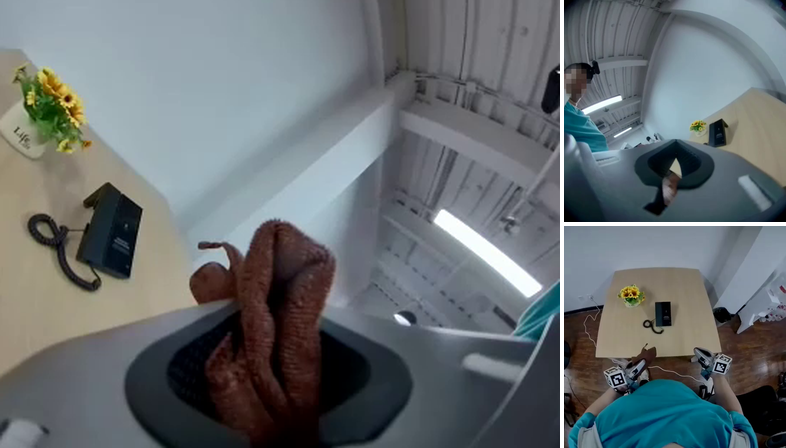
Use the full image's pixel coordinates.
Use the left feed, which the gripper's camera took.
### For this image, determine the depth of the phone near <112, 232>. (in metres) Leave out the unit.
0.365

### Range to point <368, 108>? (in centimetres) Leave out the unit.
141.3

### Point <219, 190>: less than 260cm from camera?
yep

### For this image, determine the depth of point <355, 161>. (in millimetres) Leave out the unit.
1589

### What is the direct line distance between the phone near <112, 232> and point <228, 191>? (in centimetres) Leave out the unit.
99.9

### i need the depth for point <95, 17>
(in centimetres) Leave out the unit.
40.8

